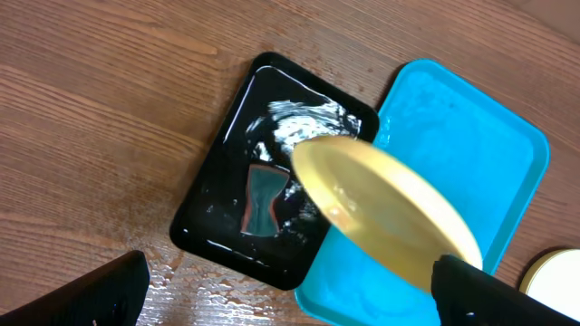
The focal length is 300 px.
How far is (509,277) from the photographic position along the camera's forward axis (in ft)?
1.641

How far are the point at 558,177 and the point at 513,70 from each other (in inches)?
8.06

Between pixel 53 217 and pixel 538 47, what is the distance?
2.488 ft

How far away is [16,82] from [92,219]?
18.6 centimetres

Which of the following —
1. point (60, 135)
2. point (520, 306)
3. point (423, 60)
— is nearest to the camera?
point (520, 306)

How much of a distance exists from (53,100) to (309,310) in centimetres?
43.9

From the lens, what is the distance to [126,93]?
1.220 feet

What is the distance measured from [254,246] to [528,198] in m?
0.452

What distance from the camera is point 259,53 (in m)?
0.398

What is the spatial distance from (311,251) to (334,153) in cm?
23.4

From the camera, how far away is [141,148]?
380mm

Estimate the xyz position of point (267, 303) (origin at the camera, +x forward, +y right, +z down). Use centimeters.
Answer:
(42.7, -3.5, 20.4)

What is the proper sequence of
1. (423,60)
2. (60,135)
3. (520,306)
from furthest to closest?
(423,60)
(60,135)
(520,306)

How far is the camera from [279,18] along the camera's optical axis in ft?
1.311

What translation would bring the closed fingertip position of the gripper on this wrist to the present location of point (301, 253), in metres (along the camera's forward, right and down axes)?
(0.332, 0.015, 0.095)

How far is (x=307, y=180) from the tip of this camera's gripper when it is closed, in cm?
20.6

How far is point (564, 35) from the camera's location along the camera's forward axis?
1.582ft

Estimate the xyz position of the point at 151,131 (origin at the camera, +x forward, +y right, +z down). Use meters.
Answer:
(0.381, -0.182, -0.042)

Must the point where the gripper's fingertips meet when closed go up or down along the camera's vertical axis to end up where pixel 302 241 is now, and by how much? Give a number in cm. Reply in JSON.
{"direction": "down", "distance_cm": 7.8}

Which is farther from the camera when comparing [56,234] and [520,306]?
[56,234]

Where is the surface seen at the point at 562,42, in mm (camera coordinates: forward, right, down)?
(483, 448, -202)

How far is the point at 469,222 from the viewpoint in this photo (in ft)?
1.557

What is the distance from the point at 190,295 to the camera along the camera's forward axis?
0.406 meters

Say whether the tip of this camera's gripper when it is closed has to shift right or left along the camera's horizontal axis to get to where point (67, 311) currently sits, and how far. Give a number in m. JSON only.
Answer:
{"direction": "left", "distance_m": 0.047}

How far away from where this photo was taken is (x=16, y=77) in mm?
349

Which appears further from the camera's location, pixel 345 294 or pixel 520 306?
pixel 345 294

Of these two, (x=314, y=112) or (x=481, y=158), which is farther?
(x=481, y=158)
